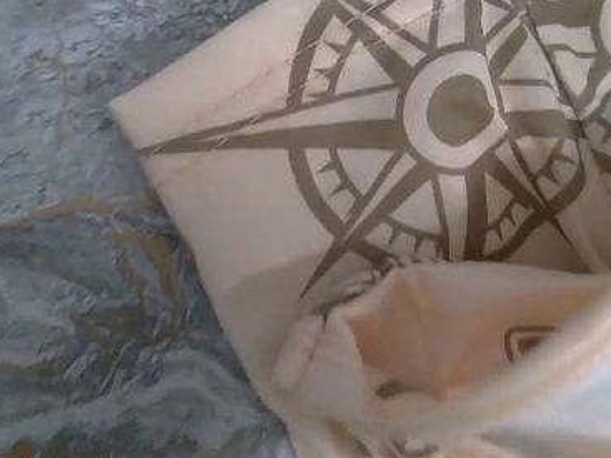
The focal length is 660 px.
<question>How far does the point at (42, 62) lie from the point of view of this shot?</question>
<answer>Maybe 13.3 cm.</answer>
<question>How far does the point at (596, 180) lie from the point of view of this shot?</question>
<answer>Maybe 14.7 cm.</answer>
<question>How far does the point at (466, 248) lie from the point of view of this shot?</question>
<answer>Maybe 14.2 cm.</answer>
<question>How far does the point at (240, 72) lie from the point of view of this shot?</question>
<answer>Maybe 12.6 cm.</answer>
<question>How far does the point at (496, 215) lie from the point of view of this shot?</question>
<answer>Maybe 14.4 cm.</answer>
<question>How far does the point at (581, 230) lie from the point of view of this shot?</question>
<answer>Maybe 14.6 cm.</answer>
